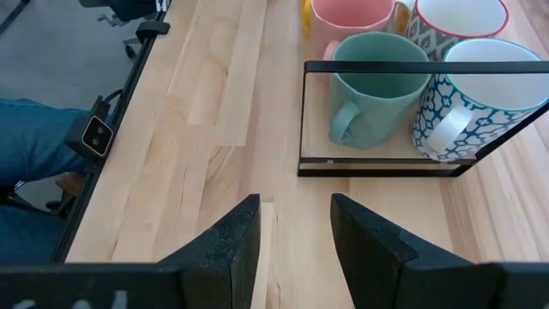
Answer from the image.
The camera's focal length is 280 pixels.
<question>I'm about to grab the handle near [455, 123]. How wide is it?</question>
<answer>Around 17 millimetres.</answer>
<question>Tell me the distance between the handle near [455, 123] and the blue-patterned white mug near [473, 106].</question>
<answer>Around 19 millimetres.</answer>
